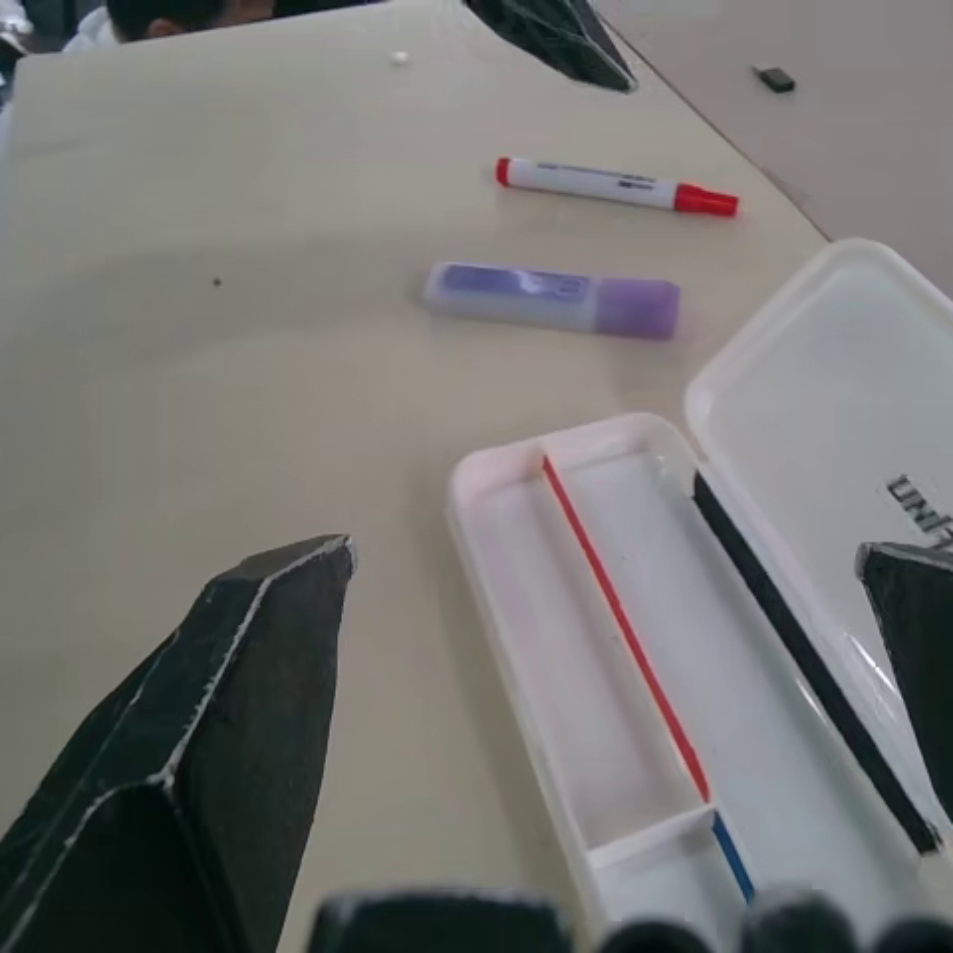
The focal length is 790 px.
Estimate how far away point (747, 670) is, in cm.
23.3
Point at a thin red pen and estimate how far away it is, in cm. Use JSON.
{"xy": [622, 618], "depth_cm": 24.1}
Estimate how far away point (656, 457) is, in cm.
28.4
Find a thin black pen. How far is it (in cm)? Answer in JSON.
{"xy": [824, 687], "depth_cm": 22.3}
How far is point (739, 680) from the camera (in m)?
0.231
